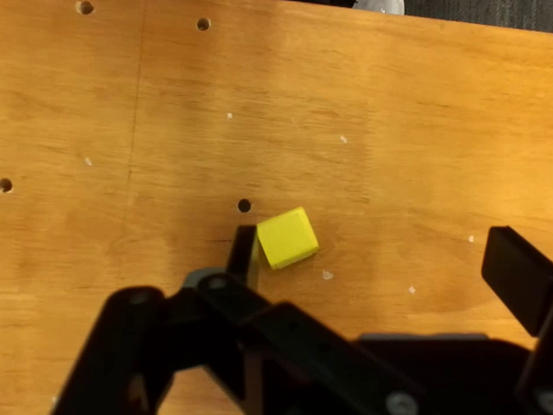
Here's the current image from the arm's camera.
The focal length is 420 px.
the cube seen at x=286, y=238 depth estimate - 27.0 centimetres
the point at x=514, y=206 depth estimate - 30.8 centimetres
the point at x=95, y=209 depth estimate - 29.8 centimetres
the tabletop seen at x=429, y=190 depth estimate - 30.6 centimetres
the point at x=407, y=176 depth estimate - 30.7 centimetres
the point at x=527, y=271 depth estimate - 12.9 centimetres
